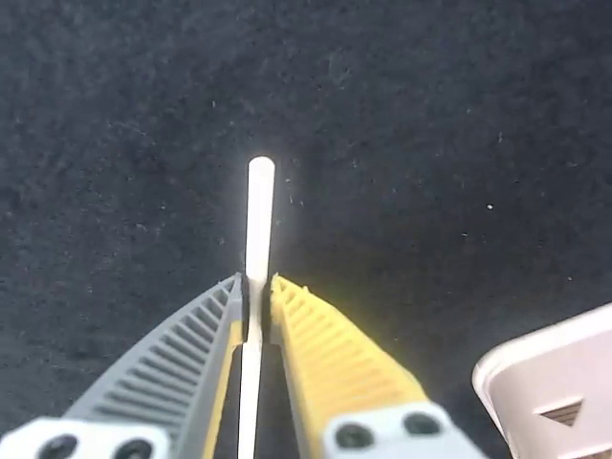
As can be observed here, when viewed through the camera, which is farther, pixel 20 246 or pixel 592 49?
pixel 20 246

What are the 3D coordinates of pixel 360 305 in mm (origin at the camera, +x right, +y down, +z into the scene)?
(22, 28, 148)

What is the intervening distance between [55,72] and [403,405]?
4.49 inches

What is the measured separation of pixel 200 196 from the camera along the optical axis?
0.425 feet

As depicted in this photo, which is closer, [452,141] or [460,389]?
[452,141]

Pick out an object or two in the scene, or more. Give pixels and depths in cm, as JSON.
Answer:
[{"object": "basket", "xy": [559, 383], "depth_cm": 14.4}]

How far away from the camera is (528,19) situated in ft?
0.340

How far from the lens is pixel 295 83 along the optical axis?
112 mm

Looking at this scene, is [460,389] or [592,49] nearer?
[592,49]

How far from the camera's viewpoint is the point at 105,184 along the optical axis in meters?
0.128

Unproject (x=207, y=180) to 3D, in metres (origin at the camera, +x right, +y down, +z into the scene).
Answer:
(-0.026, -0.013, 0.127)

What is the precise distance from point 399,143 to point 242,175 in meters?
0.045

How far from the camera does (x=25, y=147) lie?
0.124m

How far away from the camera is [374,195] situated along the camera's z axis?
127 millimetres

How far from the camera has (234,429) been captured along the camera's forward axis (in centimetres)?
18.0

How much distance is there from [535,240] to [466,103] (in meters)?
0.050

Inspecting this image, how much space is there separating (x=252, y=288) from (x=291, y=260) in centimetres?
1.6

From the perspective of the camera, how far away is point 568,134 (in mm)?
117
